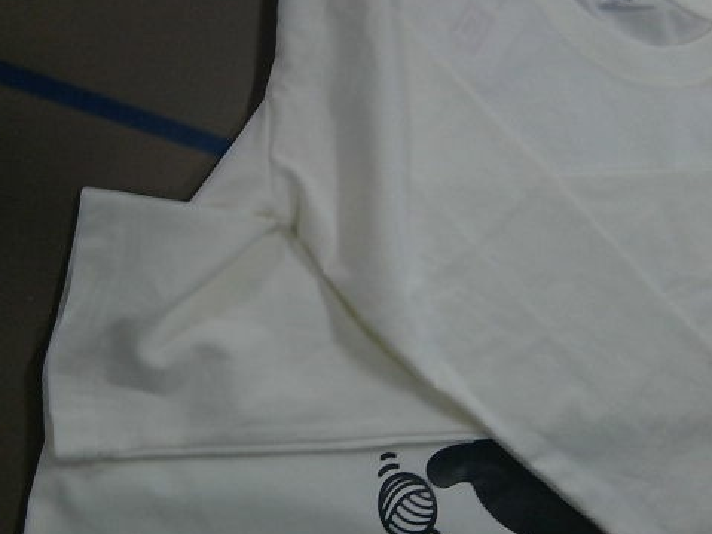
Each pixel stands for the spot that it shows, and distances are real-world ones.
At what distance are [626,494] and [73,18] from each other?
0.359 m

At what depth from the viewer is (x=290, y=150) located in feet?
1.063

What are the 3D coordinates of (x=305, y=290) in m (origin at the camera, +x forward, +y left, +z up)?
(0.316, 0.023, -0.011)

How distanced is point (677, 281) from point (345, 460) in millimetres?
230

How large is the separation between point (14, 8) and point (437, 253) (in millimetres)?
221

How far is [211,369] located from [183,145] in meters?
0.100

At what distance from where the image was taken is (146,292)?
0.282 metres

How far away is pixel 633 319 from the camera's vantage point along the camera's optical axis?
395 millimetres

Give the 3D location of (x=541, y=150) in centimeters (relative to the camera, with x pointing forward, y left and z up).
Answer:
(39.0, -10.2, 6.4)

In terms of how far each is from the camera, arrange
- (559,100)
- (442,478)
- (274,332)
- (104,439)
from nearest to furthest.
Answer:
(104,439) < (274,332) < (442,478) < (559,100)

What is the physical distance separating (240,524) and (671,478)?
0.244 meters

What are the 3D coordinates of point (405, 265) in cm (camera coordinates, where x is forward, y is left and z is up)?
(33.9, -2.4, 0.1)

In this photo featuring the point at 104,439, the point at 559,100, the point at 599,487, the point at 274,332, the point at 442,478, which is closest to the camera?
the point at 104,439

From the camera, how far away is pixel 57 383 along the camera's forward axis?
264 millimetres

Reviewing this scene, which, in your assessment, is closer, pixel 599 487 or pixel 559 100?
pixel 599 487

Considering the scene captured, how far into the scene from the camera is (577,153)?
0.400 metres

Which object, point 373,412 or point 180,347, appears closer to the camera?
point 180,347

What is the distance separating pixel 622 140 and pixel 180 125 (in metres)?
0.259

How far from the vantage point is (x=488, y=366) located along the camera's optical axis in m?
0.351

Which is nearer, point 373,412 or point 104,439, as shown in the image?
point 104,439

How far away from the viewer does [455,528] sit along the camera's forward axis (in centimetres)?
32.9

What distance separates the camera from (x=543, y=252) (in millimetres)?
377

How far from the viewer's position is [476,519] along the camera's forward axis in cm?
33.4
